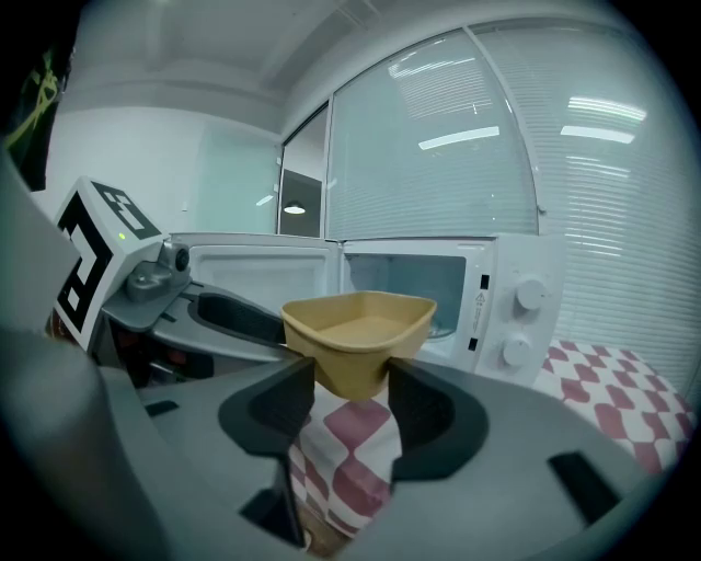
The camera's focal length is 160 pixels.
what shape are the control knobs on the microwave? round
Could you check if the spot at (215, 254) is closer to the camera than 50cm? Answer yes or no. Yes
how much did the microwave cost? i can't tell what the microwave cost from a photo.
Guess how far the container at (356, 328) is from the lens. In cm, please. 17.4
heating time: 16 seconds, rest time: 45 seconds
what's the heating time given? 16 seconds
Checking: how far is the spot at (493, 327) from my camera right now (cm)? 18.6
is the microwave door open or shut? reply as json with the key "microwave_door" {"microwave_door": "open"}
